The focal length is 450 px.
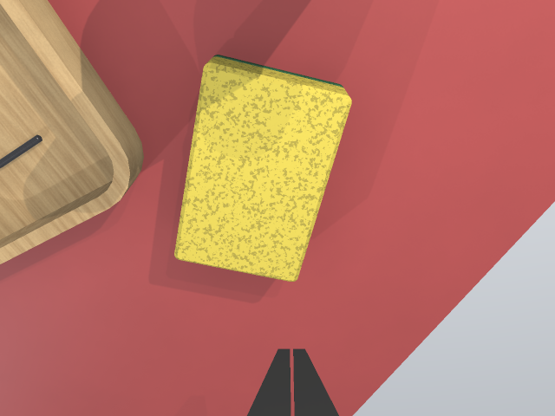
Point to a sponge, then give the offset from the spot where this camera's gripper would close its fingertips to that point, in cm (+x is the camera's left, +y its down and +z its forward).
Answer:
(257, 166), offset (1.3, -6.5, 7.1)

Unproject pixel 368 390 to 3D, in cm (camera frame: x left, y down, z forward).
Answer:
(-6.2, 12.6, 30.8)

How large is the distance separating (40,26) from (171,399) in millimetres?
246

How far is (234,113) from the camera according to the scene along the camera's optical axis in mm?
194

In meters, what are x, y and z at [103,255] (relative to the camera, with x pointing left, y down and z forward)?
(0.101, 0.027, 0.260)

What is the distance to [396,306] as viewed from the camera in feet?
0.91

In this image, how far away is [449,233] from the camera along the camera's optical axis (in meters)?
0.25

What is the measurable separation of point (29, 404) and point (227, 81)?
0.28 metres

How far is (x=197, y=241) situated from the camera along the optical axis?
8.76 inches

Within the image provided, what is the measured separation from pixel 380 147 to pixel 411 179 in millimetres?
26

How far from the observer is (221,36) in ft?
0.68

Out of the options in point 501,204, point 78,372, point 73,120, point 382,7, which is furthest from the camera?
point 78,372

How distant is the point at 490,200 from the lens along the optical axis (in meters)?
0.24

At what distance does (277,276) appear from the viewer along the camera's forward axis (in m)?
0.23

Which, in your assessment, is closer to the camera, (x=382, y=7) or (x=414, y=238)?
(x=382, y=7)

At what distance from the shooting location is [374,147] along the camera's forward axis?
231mm

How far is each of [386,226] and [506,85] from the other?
0.09m

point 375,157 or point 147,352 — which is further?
point 147,352
